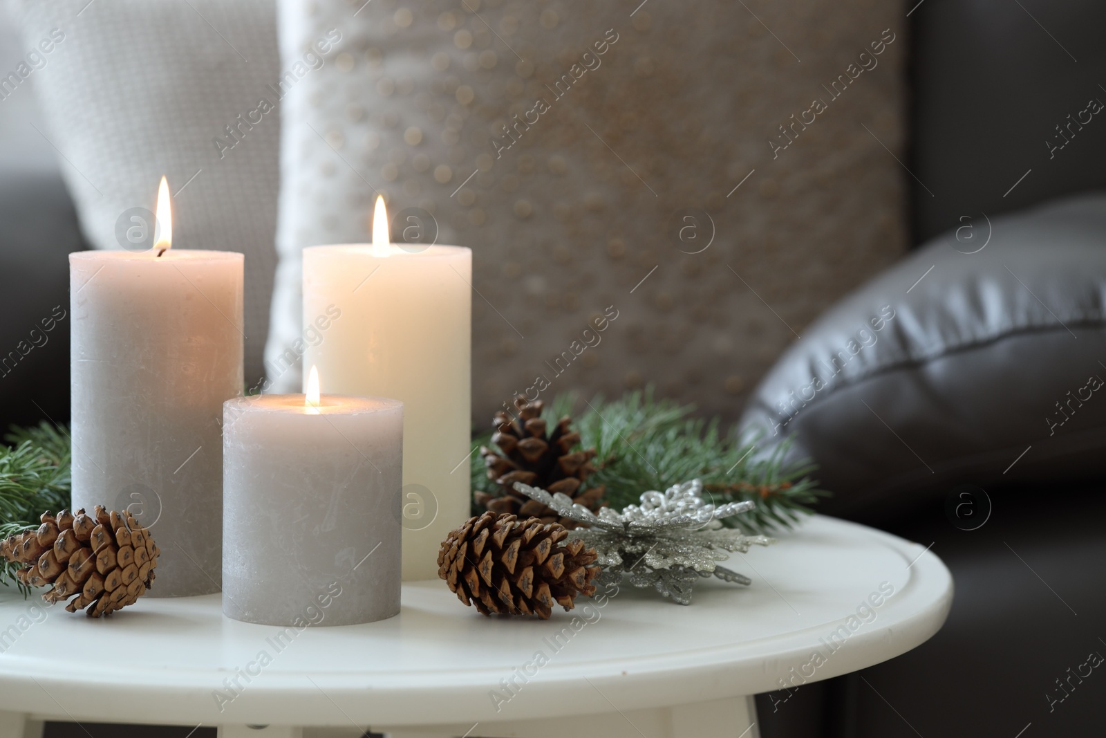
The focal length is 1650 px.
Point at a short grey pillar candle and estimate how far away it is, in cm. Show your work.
Position in the image: (311, 510)
Edges: (307, 625), (324, 395)
Apparent size = sqrt((324 - 307)**2 + (625 - 395)**2) = 231 px
Real size ~ 8.8 cm
Depth = focal length * real size / apparent size = 1650 * 8.8 / 231 = 62.9 cm
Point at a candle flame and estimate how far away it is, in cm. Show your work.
Position in the image: (164, 218)
Edges: (164, 177), (164, 252)
Apparent size = 252 - 177 = 75 px
Real size ~ 3.2 cm
Depth = focal length * real size / apparent size = 1650 * 3.2 / 75 = 70.4 cm
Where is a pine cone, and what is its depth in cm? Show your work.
Position in the image: (516, 566)
Edges: (438, 557), (597, 575)
Apparent size = sqrt((597 - 438)**2 + (575 - 557)**2) = 160 px
Real size ~ 6.3 cm
Depth = focal length * real size / apparent size = 1650 * 6.3 / 160 = 65.0 cm
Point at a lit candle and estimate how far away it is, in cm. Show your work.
Position in the image: (156, 394)
Edges: (163, 178), (166, 593)
Apparent size = sqrt((166 - 163)**2 + (593 - 178)**2) = 415 px
Real size ~ 16.9 cm
Depth = focal length * real size / apparent size = 1650 * 16.9 / 415 = 67.2 cm
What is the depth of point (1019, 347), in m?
0.92
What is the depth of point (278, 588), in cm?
62.9
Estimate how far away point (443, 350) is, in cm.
71.2
